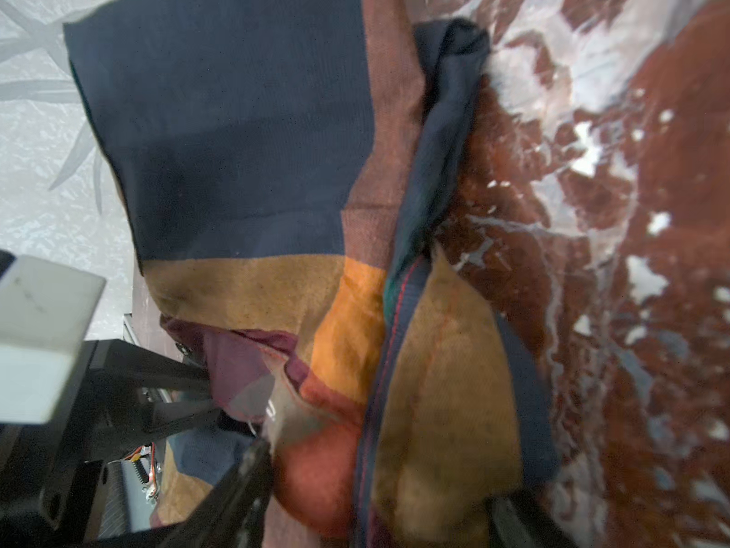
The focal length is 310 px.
Depth reading at the surface at x=722, y=28? -> 2.4 inches
Need to know the nearer one: the surface at x=438, y=72 or the surface at x=628, y=383. -> the surface at x=628, y=383
How far does the camera sit from the surface at x=576, y=364? -> 3.1 inches
From where the camera sits, does the surface at x=107, y=405 lie nearer than the surface at x=380, y=94? -> no
